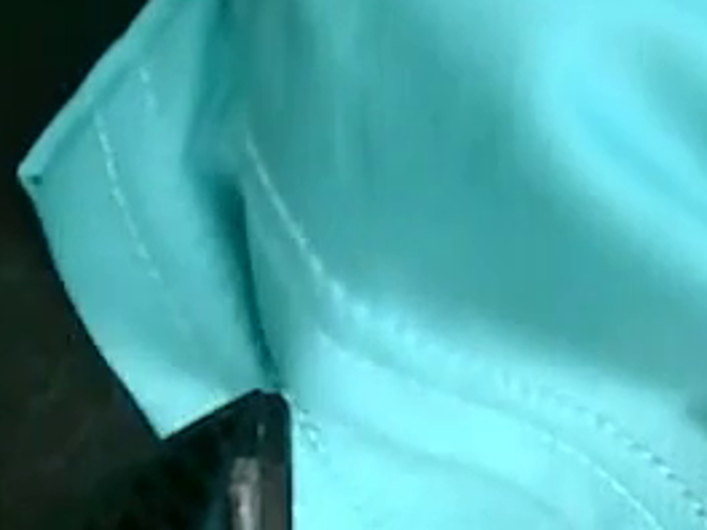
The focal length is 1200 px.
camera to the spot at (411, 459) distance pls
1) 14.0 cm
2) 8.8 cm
1
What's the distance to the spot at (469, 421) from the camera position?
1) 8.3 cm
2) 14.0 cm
2
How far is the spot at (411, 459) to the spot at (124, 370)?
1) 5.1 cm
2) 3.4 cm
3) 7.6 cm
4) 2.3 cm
2
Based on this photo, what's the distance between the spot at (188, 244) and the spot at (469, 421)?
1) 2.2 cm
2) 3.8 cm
2
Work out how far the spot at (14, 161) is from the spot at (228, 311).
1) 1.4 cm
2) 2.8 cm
2
